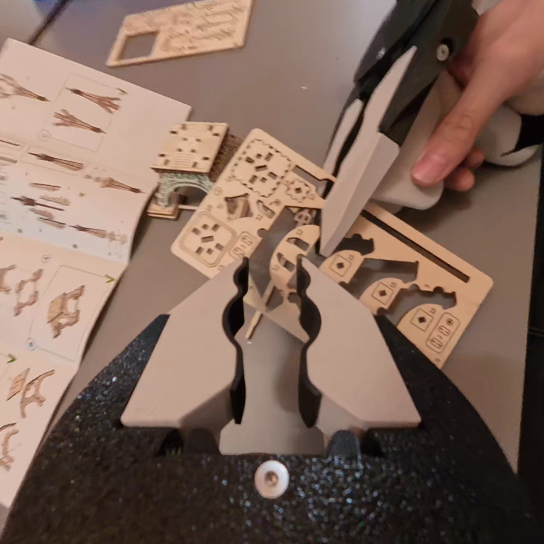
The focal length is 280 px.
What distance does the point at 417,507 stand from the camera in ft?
0.143

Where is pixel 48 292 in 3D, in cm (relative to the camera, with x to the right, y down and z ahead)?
(-17.8, 1.8, 22.0)

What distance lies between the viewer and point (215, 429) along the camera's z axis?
6.9 cm

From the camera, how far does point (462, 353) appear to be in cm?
15.6

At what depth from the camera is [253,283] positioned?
0.525 feet

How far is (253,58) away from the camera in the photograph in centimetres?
29.6

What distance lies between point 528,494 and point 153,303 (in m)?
0.301

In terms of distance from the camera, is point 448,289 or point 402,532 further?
point 448,289

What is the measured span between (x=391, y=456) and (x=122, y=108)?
0.326 meters

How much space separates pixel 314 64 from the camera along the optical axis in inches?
10.81

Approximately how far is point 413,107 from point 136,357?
15.3cm

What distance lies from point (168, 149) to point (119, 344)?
148mm

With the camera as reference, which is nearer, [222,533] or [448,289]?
[222,533]

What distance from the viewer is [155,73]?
31.9cm

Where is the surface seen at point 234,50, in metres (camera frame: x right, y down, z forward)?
(-0.040, -0.229, 0.307)

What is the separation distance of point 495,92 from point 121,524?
0.672ft

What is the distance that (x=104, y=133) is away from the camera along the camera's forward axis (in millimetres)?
257

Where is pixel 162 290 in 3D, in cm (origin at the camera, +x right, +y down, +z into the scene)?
(-8.4, 1.5, 21.1)

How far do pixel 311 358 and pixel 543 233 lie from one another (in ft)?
0.826

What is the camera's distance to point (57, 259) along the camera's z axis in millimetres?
232
